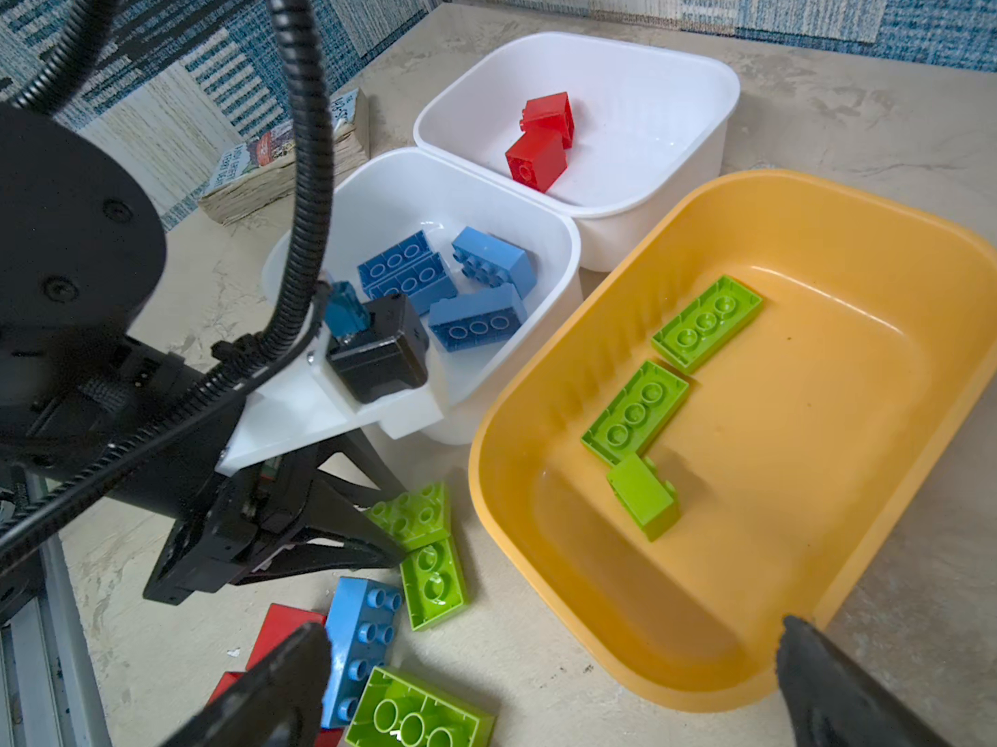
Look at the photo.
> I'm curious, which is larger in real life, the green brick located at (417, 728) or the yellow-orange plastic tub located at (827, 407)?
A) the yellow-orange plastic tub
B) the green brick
A
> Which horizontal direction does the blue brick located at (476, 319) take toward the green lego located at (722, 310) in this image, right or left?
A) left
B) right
B
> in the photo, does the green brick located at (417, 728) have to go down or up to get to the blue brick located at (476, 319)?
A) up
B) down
A
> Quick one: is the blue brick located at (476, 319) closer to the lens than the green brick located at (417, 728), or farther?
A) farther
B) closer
A
